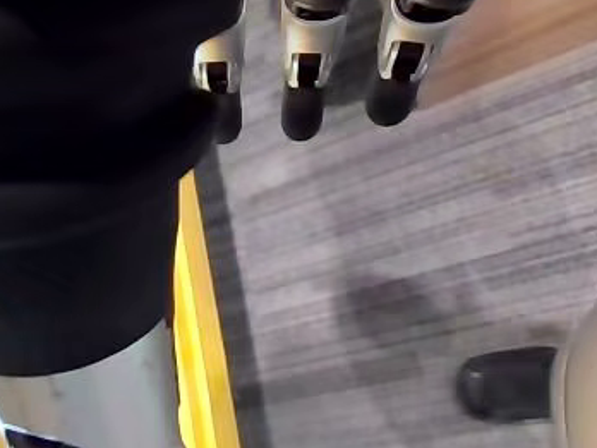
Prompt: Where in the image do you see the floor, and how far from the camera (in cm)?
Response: (409, 248), 63.0 cm

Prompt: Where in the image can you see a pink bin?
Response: This photo doesn't show any pink bin.

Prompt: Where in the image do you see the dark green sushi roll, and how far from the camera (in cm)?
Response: No dark green sushi roll in view, so I can't say.

